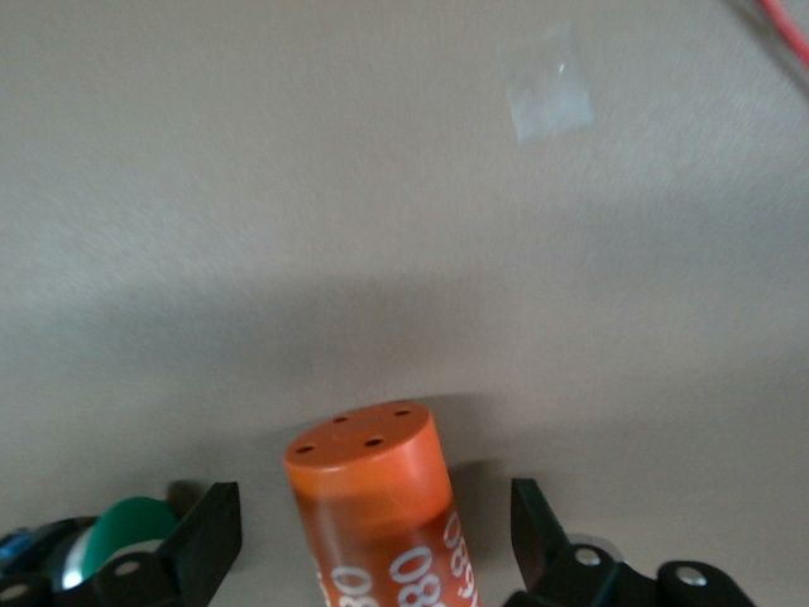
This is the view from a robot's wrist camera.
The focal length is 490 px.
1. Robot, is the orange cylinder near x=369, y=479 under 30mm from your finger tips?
No
